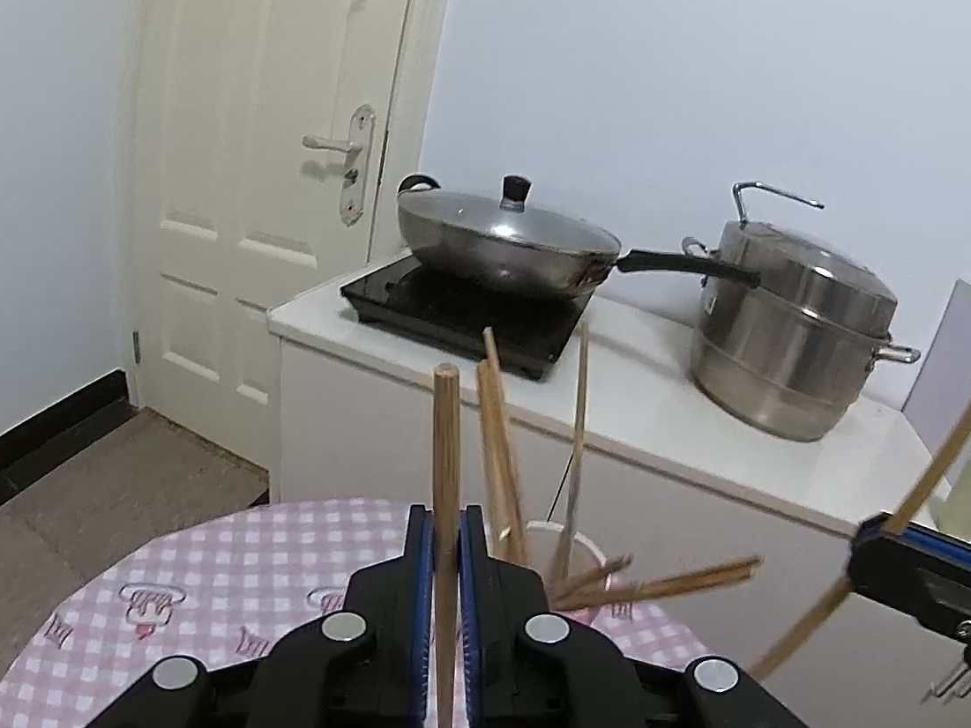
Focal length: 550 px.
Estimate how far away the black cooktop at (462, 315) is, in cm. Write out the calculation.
Real size ~ 28.7 cm
Edges: (341, 289), (569, 338)
Size in the image = sqrt((569 - 341)**2 + (338 - 289)**2) = 233 px
Depth = focal length * real size / size in the image = 550 * 28.7 / 233 = 67.7 cm
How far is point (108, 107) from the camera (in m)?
1.20
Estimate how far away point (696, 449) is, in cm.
55.8
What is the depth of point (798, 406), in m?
0.58
